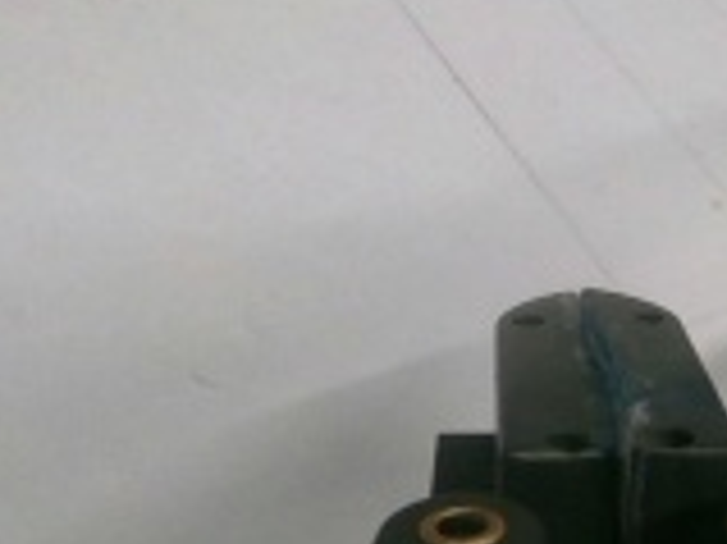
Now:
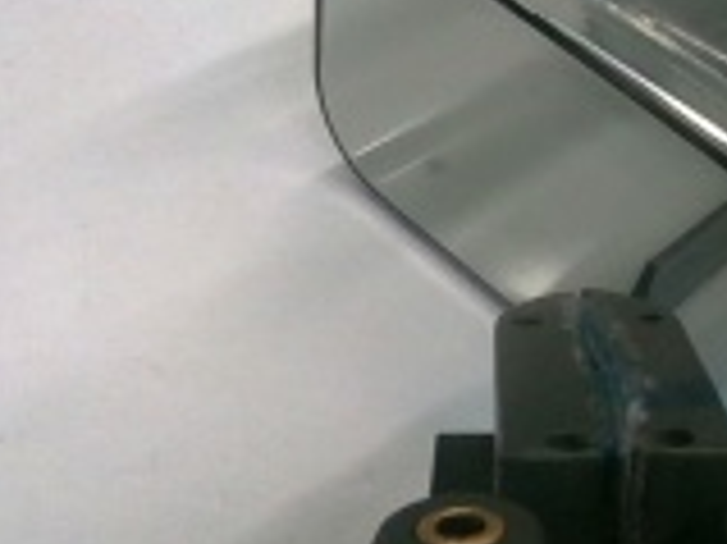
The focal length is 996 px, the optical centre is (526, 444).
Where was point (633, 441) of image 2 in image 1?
on the gripper
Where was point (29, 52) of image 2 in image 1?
out of view
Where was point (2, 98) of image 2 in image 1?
out of view
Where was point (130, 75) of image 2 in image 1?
out of view
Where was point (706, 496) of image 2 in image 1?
on the gripper
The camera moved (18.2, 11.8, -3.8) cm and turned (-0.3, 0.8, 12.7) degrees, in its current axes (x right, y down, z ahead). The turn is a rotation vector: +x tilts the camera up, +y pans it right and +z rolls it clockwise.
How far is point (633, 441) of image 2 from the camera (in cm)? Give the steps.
Same point in image 1: it moves with the camera, so can't triangulate
Estimated depth ≈ 8.2 cm
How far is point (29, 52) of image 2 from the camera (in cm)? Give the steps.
Same point in image 1: out of view, so can't triangulate
Estimated depth ≈ 15.5 cm
